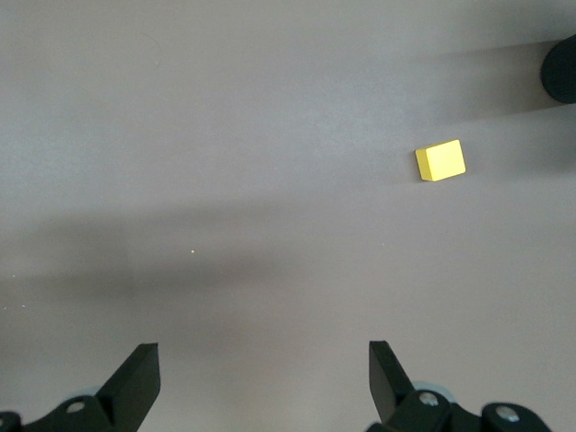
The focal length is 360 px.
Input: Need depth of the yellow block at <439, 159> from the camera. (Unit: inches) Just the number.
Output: 20.3
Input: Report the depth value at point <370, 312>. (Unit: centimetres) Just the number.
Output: 59.7
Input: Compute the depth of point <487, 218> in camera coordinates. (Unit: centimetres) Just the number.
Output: 57.1
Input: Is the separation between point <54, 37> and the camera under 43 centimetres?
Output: No.
